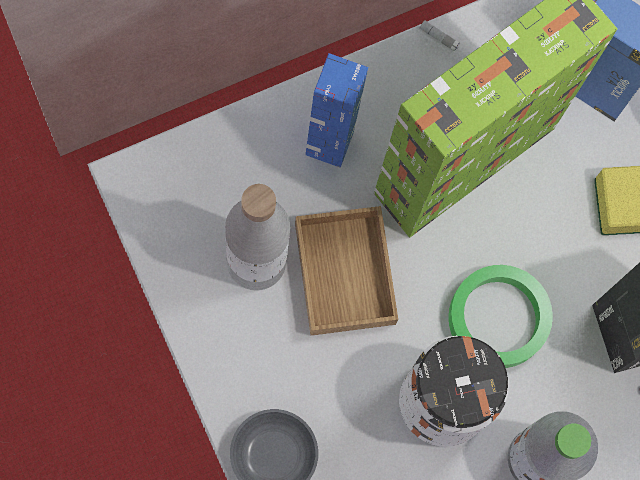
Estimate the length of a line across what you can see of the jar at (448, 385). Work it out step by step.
Physical size ≈ 8.9 cm
Opposite edges: (422, 352), (483, 428)
Size in pixels = √((483 - 422)² + (428 - 352)²) = 97 px
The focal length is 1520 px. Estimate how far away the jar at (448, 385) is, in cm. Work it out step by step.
Depth = focal length × physical size / size in pixels = 1520 × 8.9 / 97 = 139.5 cm
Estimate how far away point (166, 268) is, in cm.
153.3
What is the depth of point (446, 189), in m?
1.440
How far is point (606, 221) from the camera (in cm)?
153.7
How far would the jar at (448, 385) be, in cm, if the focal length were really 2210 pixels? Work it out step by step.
Depth = focal length × physical size / size in pixels = 2210 × 8.9 / 97 = 202.8 cm
